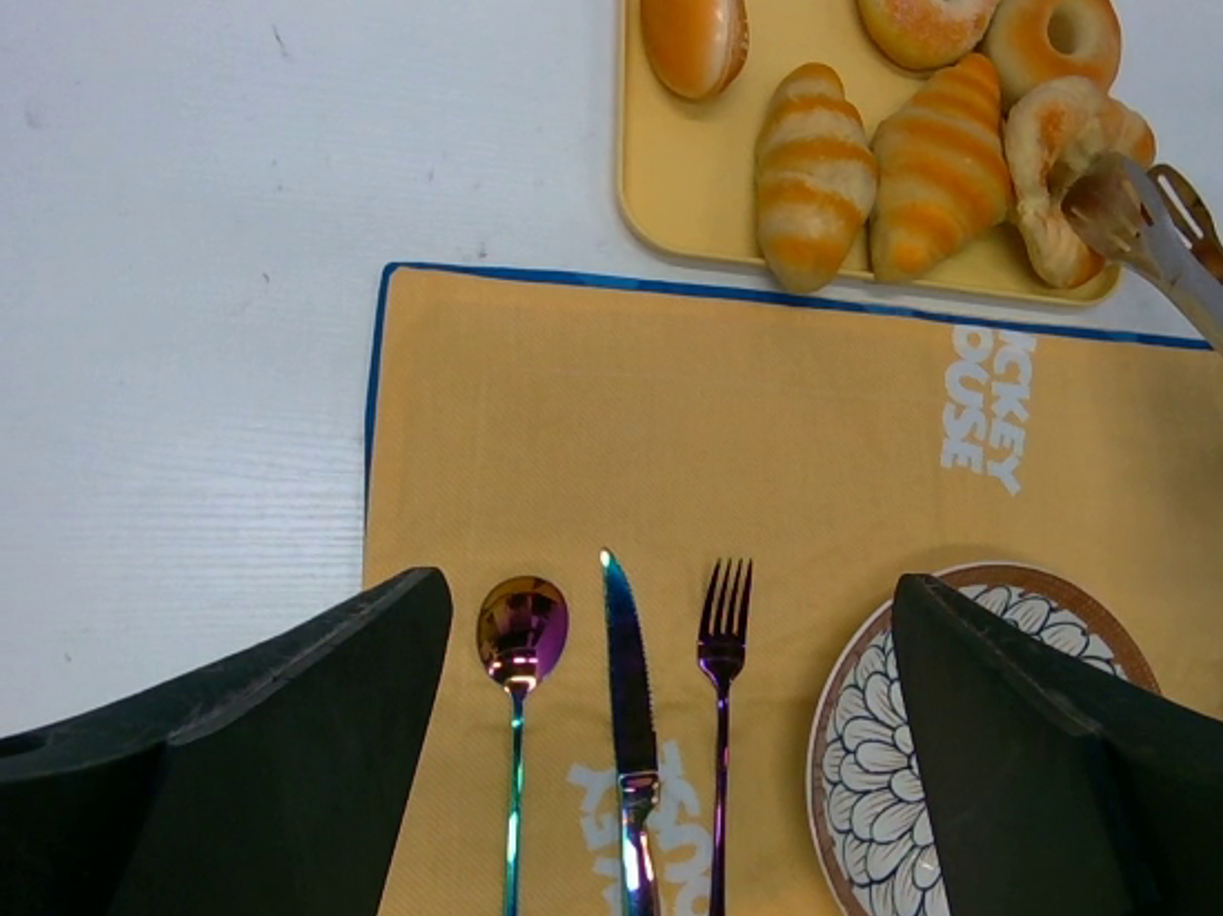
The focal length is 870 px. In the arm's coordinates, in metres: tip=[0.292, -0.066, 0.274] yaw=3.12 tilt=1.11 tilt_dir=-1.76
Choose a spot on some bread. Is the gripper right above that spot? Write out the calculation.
Bread: at (1057, 138)
Going straight down, the gripper lands at: (516, 636)
Gap right in the picture ≈ 0.260 m
Gap up in the picture ≈ 0.257 m
Picture right, in the arm's axes = (cos(yaw), sin(yaw)) = (cos(3.12), sin(3.12)) = (-1.000, 0.022)
Picture up, in the arm's axes = (-sin(yaw), cos(yaw)) = (-0.022, -1.000)
Move = gap right * picture right + gap up * picture up = 0.260 * (-1.000, 0.022) + 0.257 * (-0.022, -1.000) = (-0.266, -0.251) m
New position = tip + move = (0.292, -0.066) + (-0.266, -0.251) = (0.026, -0.317) m
Length of the move = sqrt((-0.266)^2 + (-0.251)^2) = 0.366 m
Lined up (within 0.02 m)? 0.366 >= 0.02, so no
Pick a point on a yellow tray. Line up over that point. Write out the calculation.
Yellow tray: at (668, 174)
Going straight down, the gripper lands at: (516, 636)
Gap right in the picture ≈ 0.068 m
Gap up in the picture ≈ 0.236 m
Picture right, in the arm's axes = (cos(yaw), sin(yaw)) = (cos(3.12), sin(3.12)) = (-1.000, 0.022)
Picture up, in the arm's axes = (-sin(yaw), cos(yaw)) = (-0.022, -1.000)
Move = gap right * picture right + gap up * picture up = 0.068 * (-1.000, 0.022) + 0.236 * (-0.022, -1.000) = (-0.073, -0.235) m
New position = tip + move = (0.292, -0.066) + (-0.073, -0.235) = (0.219, -0.301) m
Length of the move = sqrt((-0.073)^2 + (-0.235)^2) = 0.246 m
Lined up to begin with (within 0.02 m)? 0.246 >= 0.02, so no
